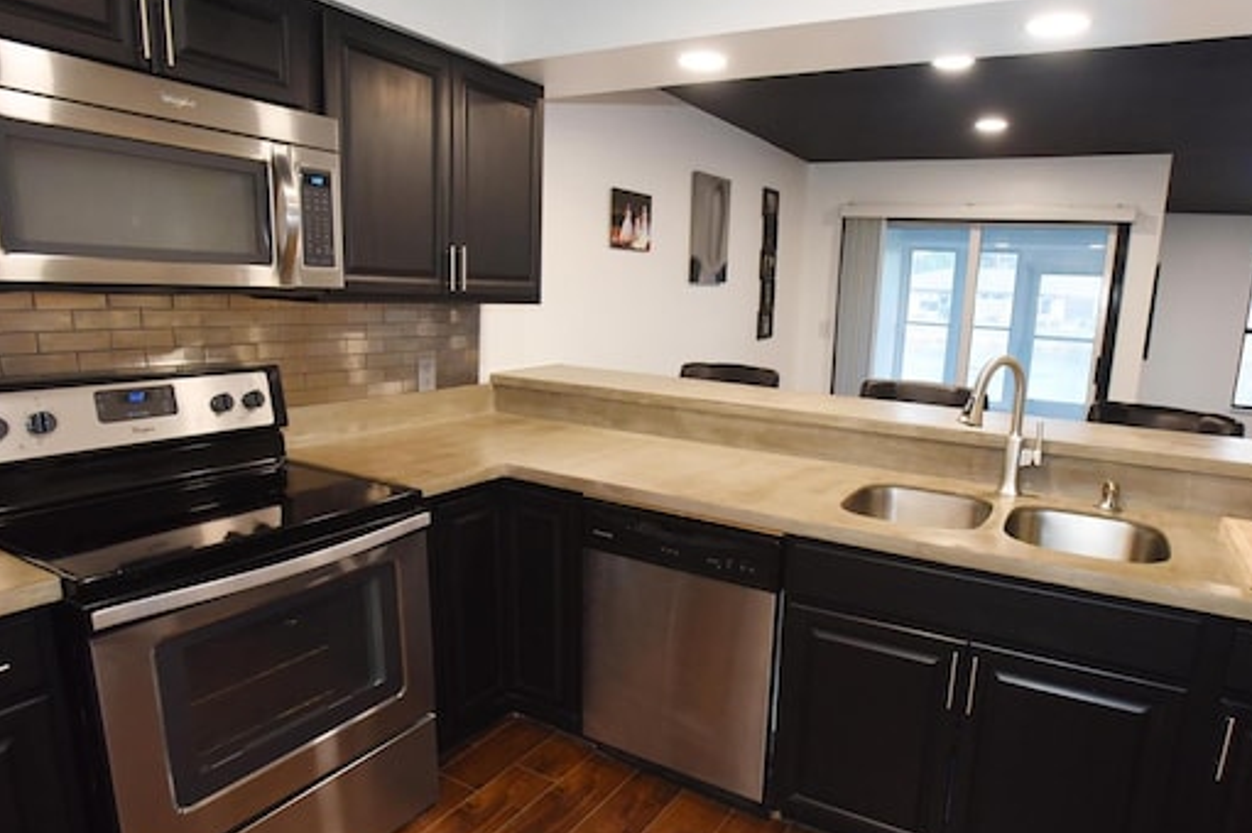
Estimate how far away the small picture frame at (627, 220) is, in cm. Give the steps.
Edge pixels: (630, 190), (630, 251)
Real size: about 29.6 cm
Size in pixels = 251 - 190 = 61 px
Focal length: about 770 px
Distance = focal length * real size / size in pixels = 770 * 29.6 / 61 = 373.6 cm
